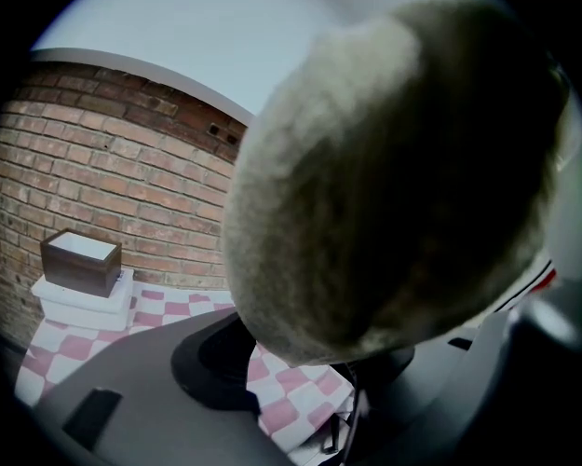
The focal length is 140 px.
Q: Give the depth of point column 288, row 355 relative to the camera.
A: About 7.2 centimeters
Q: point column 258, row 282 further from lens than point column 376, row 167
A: Yes
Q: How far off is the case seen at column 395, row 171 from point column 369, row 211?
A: About 1.7 centimeters
